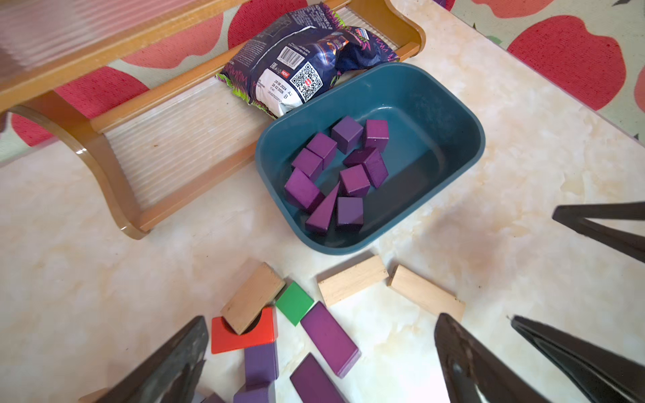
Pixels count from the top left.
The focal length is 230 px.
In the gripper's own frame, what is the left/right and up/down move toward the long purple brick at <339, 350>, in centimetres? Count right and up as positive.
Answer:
2.0, -13.1
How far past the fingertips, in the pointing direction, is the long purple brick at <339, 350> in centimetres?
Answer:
6.7
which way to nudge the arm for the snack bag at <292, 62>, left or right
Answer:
left
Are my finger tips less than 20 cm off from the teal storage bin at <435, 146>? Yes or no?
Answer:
No.
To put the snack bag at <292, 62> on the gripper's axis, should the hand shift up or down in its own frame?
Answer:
up
